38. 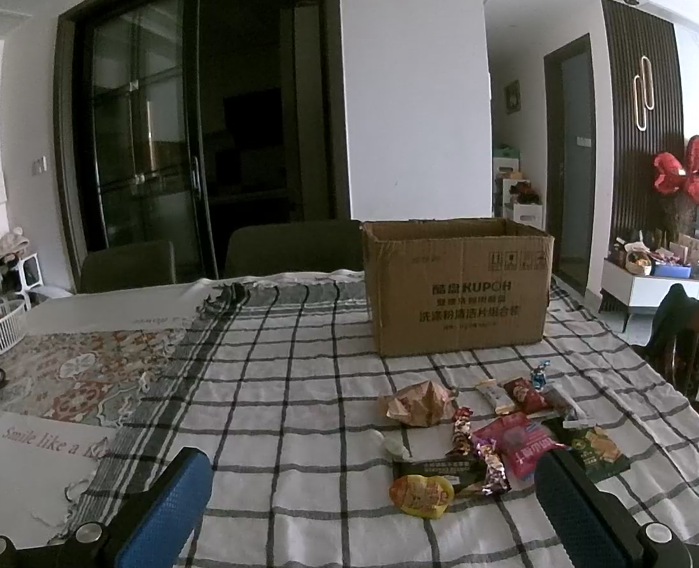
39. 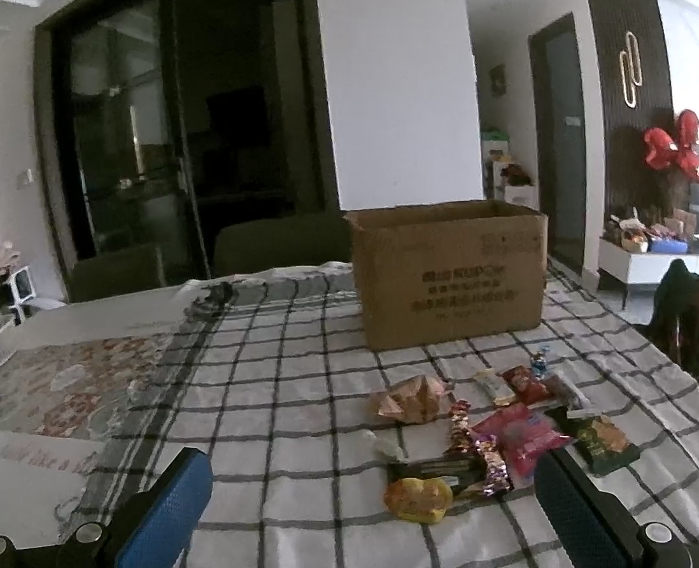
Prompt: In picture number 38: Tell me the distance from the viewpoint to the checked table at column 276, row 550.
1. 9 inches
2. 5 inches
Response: 1

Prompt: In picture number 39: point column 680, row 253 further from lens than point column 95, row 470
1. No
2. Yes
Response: 2

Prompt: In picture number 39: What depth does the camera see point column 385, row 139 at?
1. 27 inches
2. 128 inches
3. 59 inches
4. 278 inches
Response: 3

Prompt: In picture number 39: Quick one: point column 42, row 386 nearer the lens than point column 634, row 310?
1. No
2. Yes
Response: 2

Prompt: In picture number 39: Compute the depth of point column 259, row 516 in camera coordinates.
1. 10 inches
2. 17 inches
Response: 1

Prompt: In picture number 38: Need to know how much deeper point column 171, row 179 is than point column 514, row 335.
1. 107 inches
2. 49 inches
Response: 2

